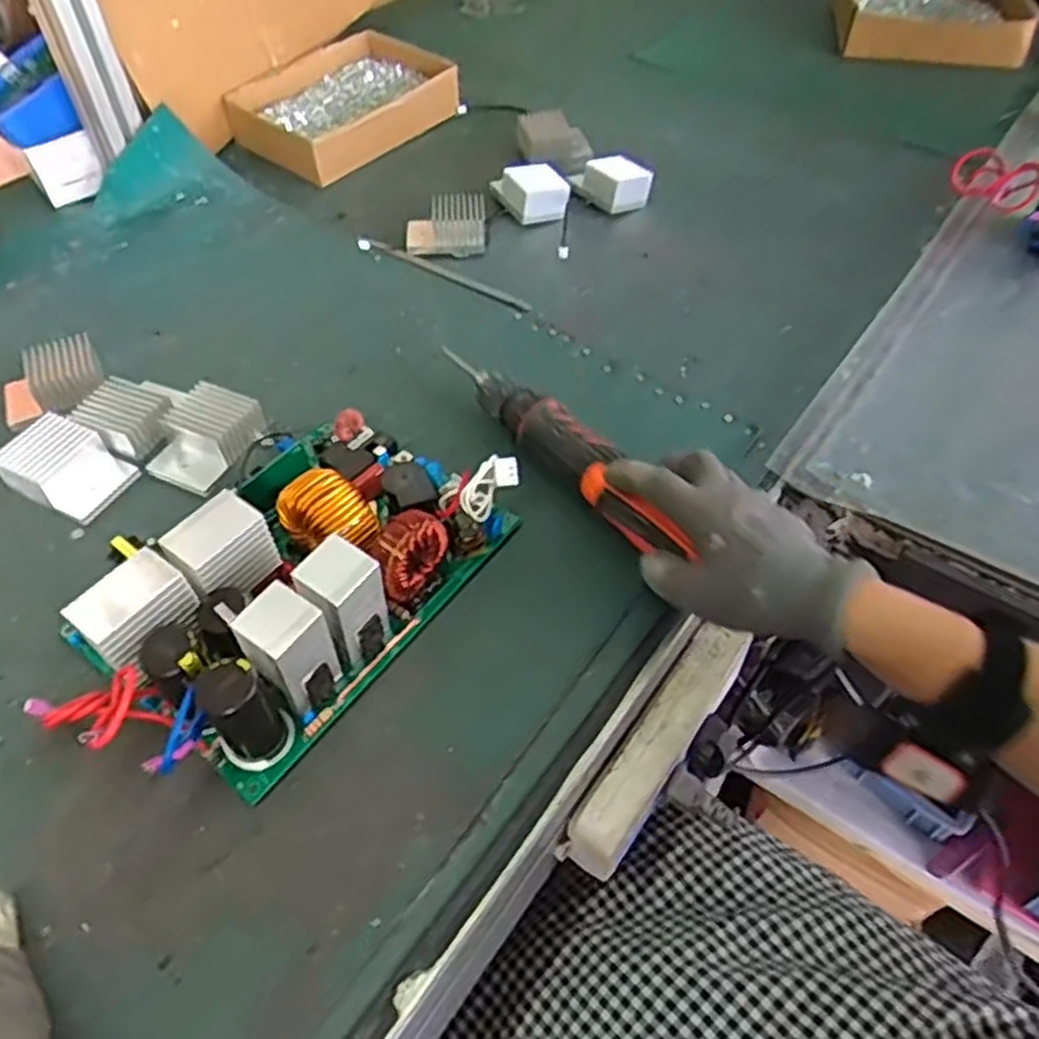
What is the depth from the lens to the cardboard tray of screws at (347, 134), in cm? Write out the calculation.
Edges: (249, 152), (446, 59)
Physical size across the view: about 23.3 cm
Apparent size = sqrt((446 - 249)^2 + (152 - 59)^2) = 218 px
Focal length: about 800 px
Distance = focal length * physical size / apparent size = 800 * 23.3 / 218 = 85.5 cm
